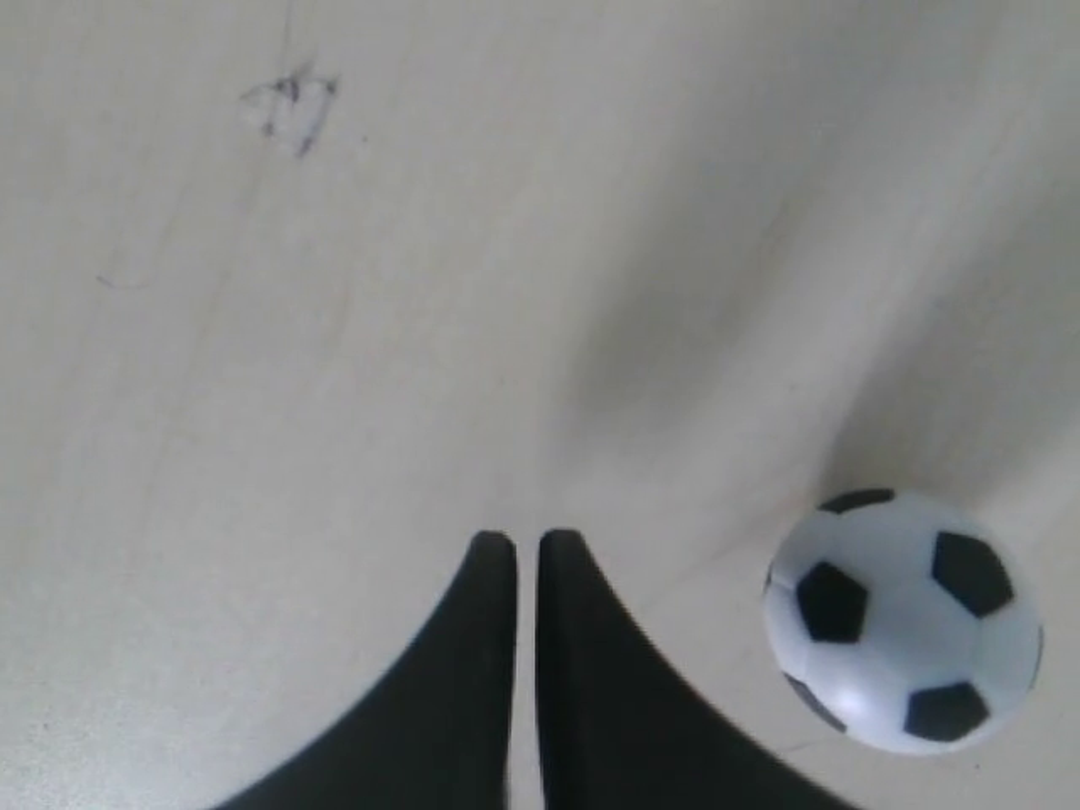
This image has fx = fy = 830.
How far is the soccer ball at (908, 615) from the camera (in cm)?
10.8
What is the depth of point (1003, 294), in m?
0.12
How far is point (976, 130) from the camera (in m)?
0.11
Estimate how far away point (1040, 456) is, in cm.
12.9
